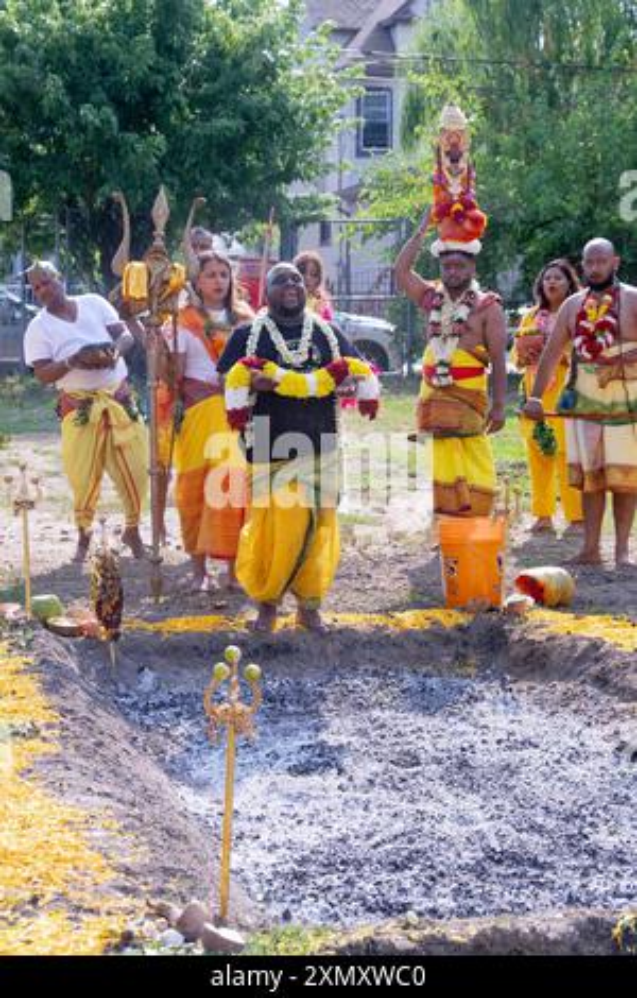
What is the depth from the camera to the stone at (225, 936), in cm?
441.8
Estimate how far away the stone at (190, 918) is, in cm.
450.4
